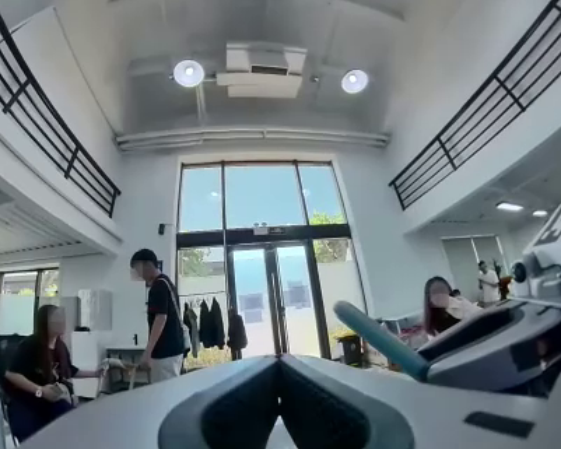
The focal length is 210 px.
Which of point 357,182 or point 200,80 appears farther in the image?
point 357,182

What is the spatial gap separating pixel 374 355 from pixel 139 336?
3.804 meters

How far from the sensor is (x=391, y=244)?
4.100 meters

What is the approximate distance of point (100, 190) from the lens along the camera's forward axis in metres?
3.118

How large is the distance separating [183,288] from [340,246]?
3.120 m

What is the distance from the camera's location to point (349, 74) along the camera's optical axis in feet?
11.937

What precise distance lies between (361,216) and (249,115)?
3.396 m

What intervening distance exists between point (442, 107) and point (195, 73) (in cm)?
442.2

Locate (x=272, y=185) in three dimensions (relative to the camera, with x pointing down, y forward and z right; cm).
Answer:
(-85.7, 460.5, -18.1)

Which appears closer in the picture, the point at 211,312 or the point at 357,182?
the point at 211,312

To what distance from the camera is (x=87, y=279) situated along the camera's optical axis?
9.570 ft

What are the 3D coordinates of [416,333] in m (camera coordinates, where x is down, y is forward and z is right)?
(1.655, 2.707, 2.169)

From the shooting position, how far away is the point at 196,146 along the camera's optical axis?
14.563 feet

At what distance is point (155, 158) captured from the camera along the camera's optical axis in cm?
417.7

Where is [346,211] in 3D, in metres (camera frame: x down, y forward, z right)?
(-0.290, 4.451, 1.405)

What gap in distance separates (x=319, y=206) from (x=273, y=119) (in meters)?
2.301

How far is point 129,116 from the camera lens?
3.951 m

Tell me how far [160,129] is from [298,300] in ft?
15.509

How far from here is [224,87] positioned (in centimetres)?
417.1

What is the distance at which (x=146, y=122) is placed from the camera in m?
4.338
